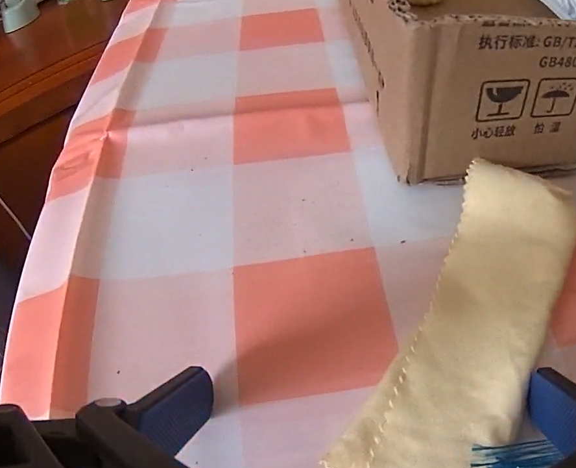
Give the depth of the point at (549, 298) relative to the camera.
A: 3 centimeters
B: 9 centimeters
C: 5 centimeters
D: 15 centimeters

D

From the camera, how far is the point at (422, 245)?
A: 18 centimeters
B: 38 centimeters
C: 9 centimeters
D: 78 centimeters

A

distance from camera to the point at (525, 195)?
A: 46 centimeters
B: 10 centimeters
C: 28 centimeters
D: 17 centimeters

D

